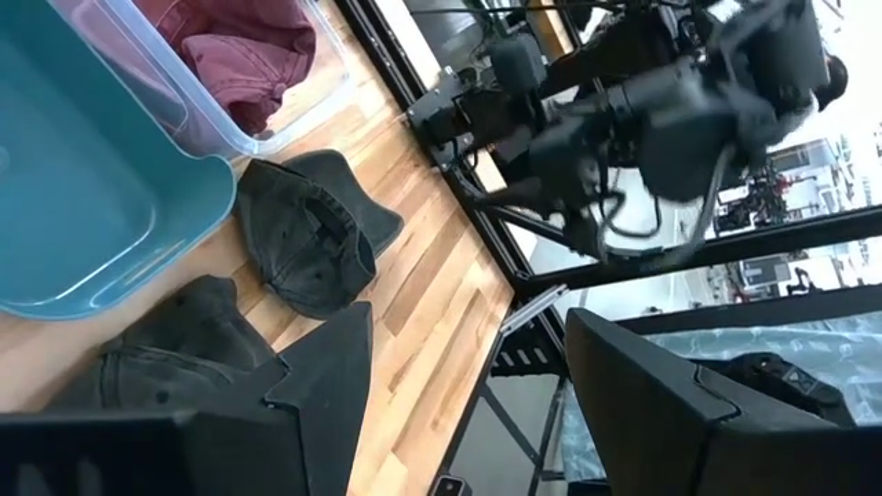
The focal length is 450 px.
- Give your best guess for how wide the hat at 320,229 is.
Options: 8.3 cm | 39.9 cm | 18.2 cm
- 18.2 cm
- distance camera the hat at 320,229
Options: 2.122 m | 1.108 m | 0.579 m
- 0.579 m
